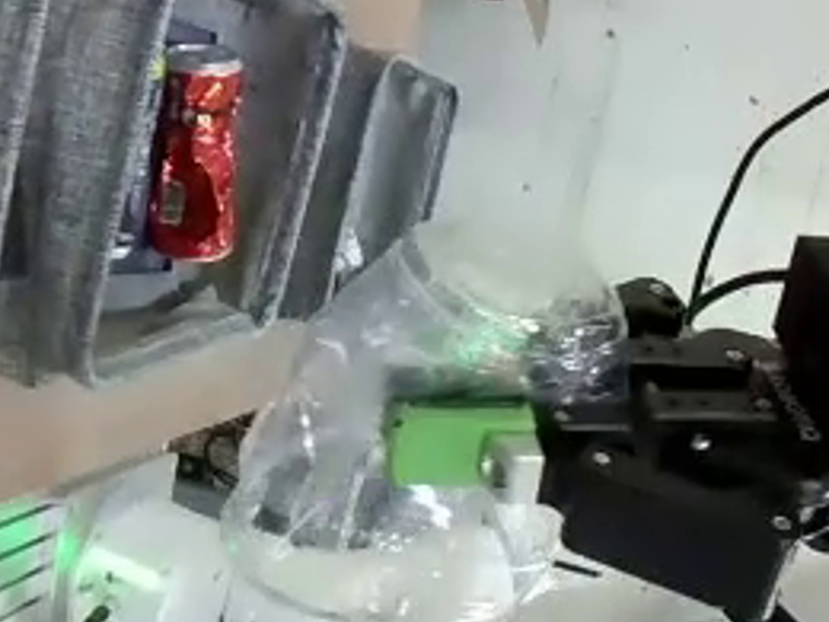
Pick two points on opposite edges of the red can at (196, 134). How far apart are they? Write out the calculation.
True size ~ 12.9 cm
Opposite edges: (189, 260), (202, 47)
Apparent size = sqrt((202 - 189)**2 + (260 - 47)**2) = 213 px
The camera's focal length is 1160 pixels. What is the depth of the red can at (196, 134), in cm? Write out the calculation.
Distance from the camera = focal length * true size / apparent size = 1160 * 12.9 / 213 = 70.3 cm
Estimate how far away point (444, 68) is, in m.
3.584
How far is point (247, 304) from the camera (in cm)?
75.5
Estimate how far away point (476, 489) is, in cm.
30.4
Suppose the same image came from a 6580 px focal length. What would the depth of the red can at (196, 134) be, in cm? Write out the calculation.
Distance from the camera = focal length * true size / apparent size = 6580 * 12.9 / 213 = 398.5 cm
